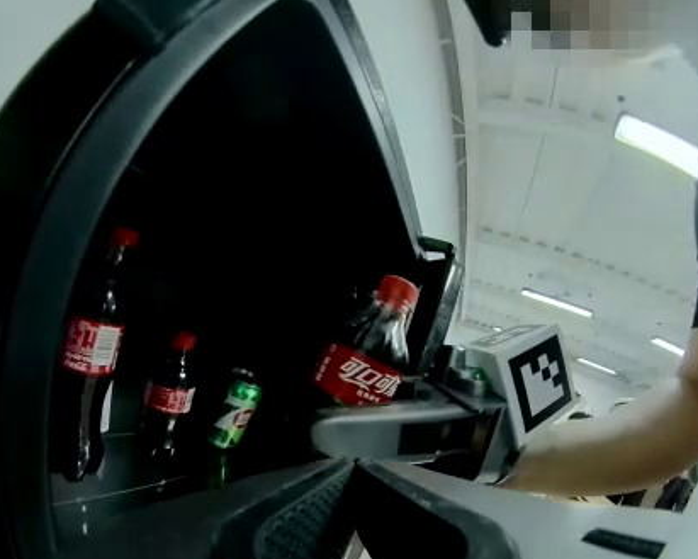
pixel (523, 184) camera distance	2.2 m.
pixel (501, 180) depth	2.4 m.
estimated depth of pixel (442, 158)	1.8 m.
pixel (433, 160) distance from lens	1.7 m.
Euclidean pixel (523, 184)–pixel (442, 158)	1.1 m.
estimated depth of pixel (578, 289)	3.0 m.
3D dist pixel (467, 240) to pixel (578, 289)	1.9 m.
lens-to-pixel (583, 306) distance	3.1 m.
